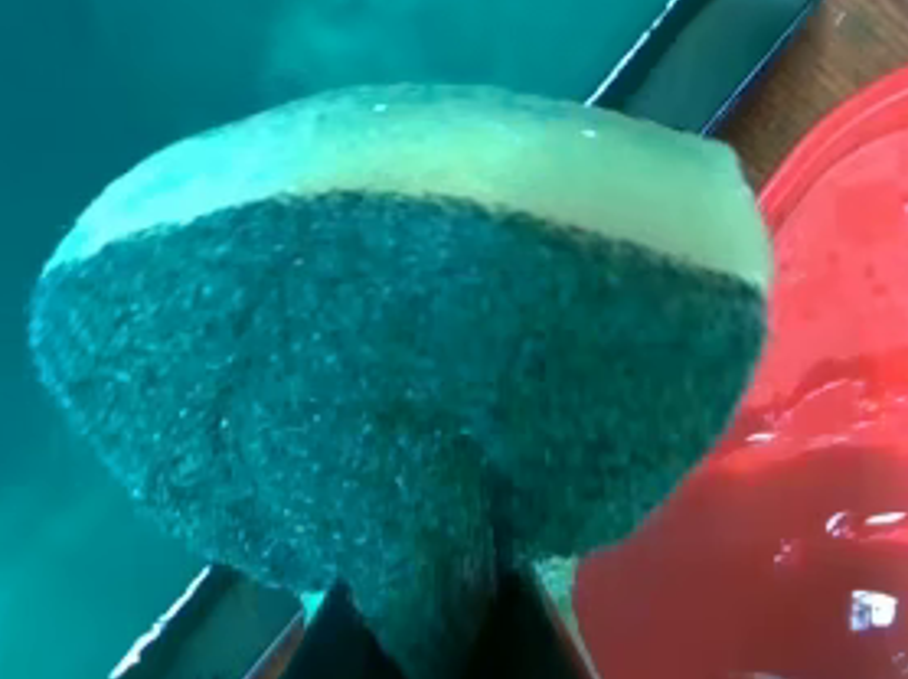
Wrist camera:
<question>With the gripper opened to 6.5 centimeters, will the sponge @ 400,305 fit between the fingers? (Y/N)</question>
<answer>Y</answer>
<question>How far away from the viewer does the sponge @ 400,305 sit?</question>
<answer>It's 7.3 centimeters away.</answer>
